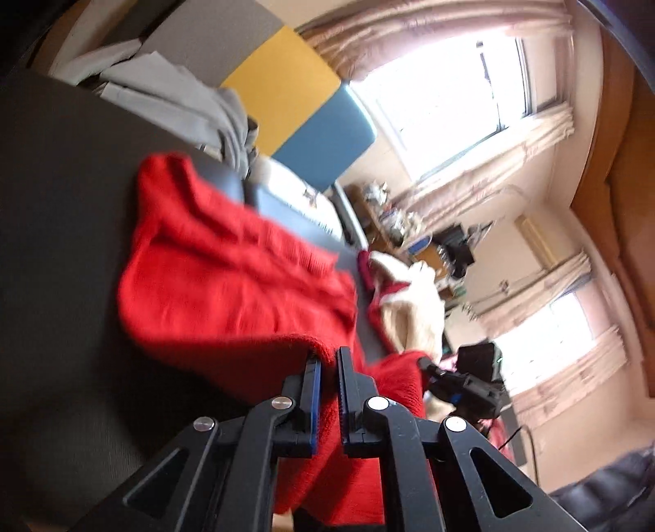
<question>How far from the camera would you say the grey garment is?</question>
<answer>17.6 inches</answer>
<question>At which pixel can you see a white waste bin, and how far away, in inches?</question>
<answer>I don't see the white waste bin anywhere in the frame.</answer>
